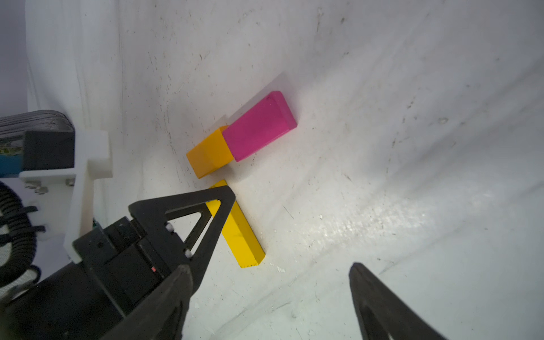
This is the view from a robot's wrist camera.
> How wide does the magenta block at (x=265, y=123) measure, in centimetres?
About 2.9 cm.
